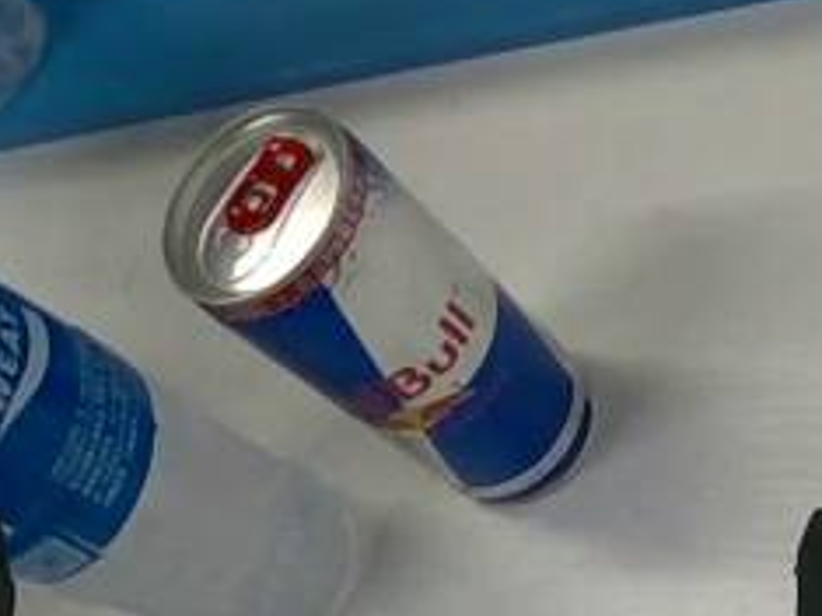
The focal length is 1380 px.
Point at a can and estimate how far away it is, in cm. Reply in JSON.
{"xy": [302, 246], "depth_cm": 29.9}
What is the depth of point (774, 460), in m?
0.37
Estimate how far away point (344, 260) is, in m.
0.30
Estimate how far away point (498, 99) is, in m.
0.47
